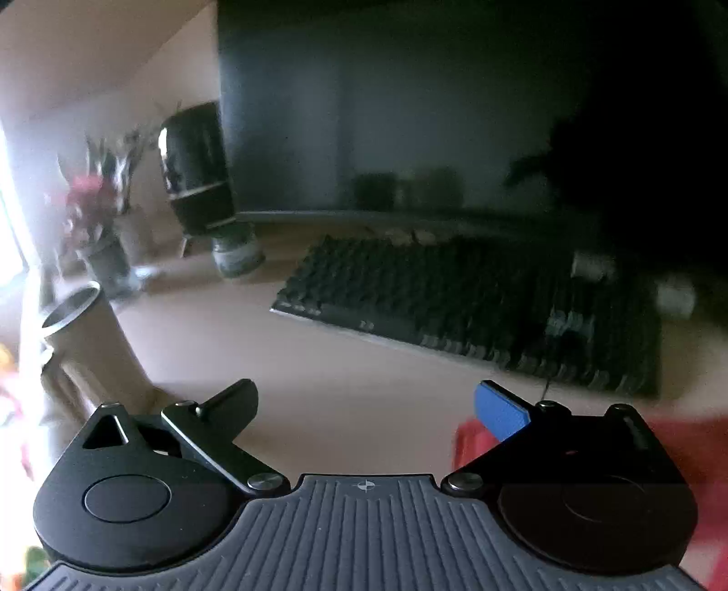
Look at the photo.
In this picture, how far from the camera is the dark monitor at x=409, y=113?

31.1 centimeters

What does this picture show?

A gripper reaches over a pale desk with a dark screen, a black keyboard, a metal mug, some flowers and a piece of red fabric.

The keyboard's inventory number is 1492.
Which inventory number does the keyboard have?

Number 1492

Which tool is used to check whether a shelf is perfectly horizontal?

A spirit level

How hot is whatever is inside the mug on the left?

I can't tell the temperature from a photo.

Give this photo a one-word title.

Workspace

